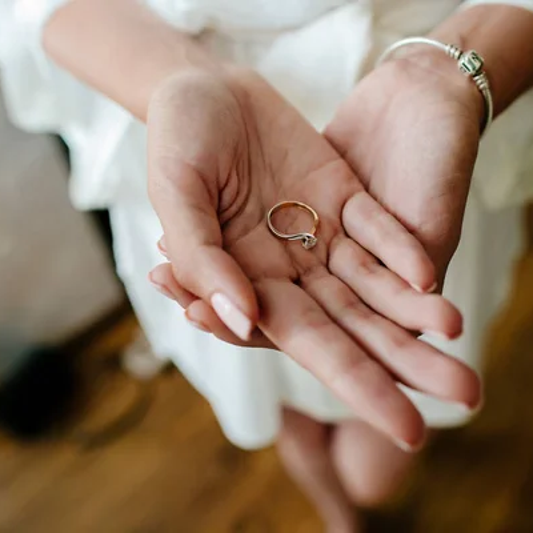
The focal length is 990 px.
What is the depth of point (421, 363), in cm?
35.7
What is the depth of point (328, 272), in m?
0.404
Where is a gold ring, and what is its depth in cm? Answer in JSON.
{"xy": [295, 236], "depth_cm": 40.6}
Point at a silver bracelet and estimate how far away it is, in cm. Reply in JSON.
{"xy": [464, 65], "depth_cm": 43.3}
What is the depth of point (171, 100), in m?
0.411
